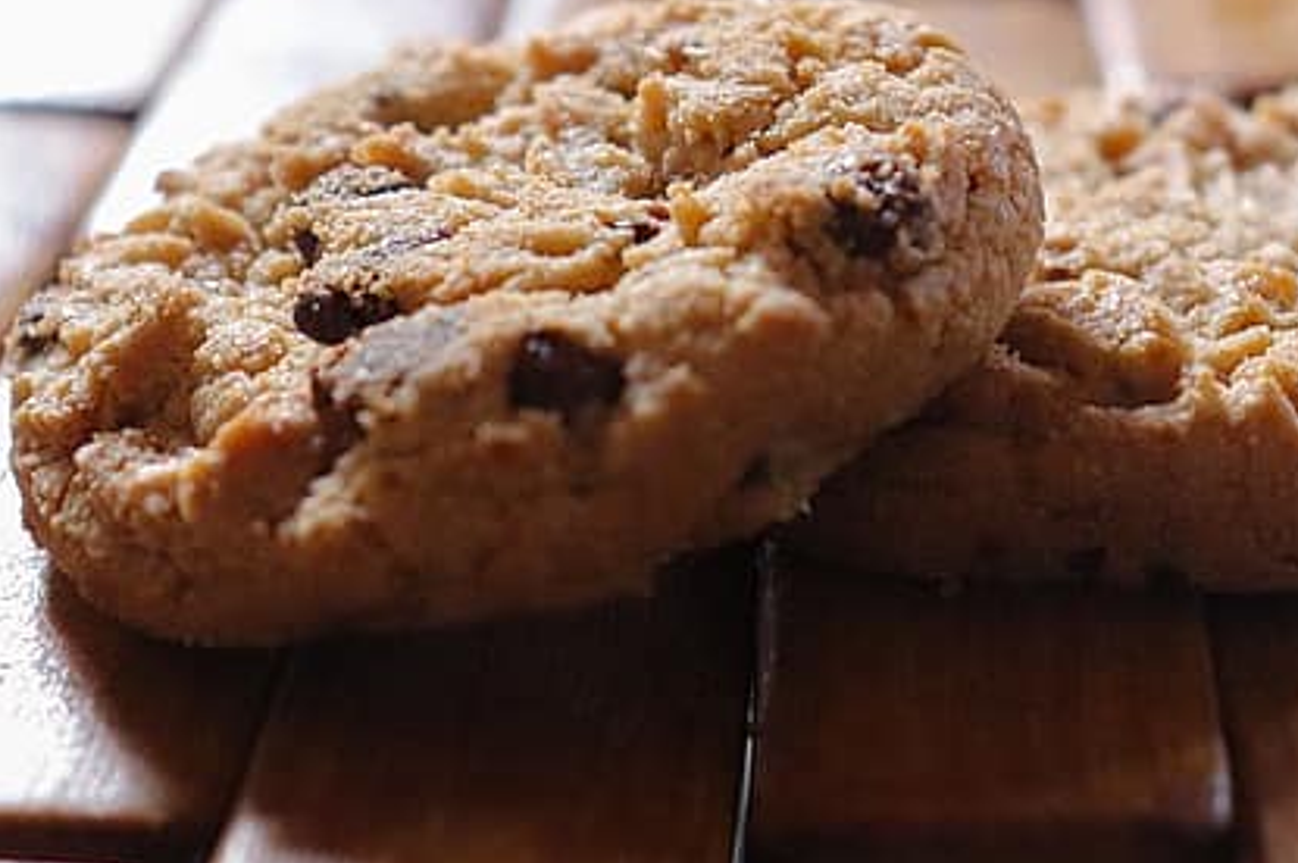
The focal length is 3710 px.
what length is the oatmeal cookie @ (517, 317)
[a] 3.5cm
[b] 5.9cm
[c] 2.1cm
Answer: [b] 5.9cm
